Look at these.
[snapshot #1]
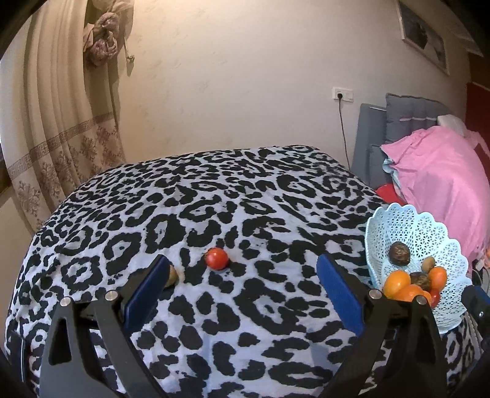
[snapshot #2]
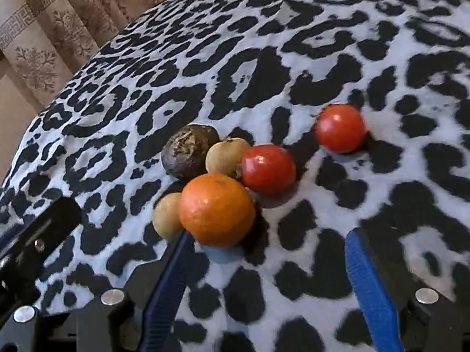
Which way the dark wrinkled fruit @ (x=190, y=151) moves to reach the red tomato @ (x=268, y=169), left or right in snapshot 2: right.
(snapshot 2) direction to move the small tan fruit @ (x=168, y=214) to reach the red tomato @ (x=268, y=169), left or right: right
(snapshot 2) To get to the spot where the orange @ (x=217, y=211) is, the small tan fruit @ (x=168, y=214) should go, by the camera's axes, 3 centimetres to the right, 1 centimetre up and 2 centimetres back.
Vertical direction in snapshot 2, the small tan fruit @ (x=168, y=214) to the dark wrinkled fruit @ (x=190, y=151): up.
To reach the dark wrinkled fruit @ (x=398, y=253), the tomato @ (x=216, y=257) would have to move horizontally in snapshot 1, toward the right.
